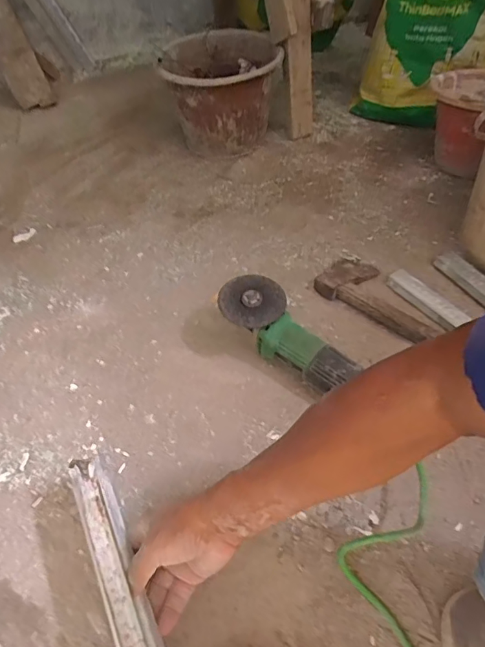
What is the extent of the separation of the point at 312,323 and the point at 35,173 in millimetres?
736

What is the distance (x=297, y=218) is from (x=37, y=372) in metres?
0.553

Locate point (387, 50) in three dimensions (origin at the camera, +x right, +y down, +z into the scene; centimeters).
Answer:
(32.5, -61.1, 99.7)

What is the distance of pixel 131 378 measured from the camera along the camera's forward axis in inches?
26.14

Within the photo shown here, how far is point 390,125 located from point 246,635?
1.113 meters

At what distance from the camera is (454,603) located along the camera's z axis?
0.438 metres

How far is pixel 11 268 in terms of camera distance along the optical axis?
81.6 cm

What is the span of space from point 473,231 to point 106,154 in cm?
81.4

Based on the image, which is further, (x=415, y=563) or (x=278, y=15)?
(x=278, y=15)

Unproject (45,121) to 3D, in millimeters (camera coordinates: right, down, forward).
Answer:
(-510, -522, 1154)

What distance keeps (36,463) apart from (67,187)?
0.643 meters

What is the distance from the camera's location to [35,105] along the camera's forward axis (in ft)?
3.966

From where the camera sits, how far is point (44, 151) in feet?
3.528

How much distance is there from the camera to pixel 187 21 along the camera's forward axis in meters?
1.421

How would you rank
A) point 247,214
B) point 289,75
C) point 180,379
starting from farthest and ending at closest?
point 289,75 → point 247,214 → point 180,379

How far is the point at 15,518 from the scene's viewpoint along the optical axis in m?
0.531

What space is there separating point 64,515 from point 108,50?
137.7cm

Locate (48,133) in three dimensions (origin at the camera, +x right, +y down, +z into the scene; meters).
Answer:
(-0.487, -0.478, 1.121)

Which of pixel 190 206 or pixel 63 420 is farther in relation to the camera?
pixel 190 206

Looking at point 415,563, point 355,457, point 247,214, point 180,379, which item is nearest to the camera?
point 355,457

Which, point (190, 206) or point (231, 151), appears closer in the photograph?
point (190, 206)

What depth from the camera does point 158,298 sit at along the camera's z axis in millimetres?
771

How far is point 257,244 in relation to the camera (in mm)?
841
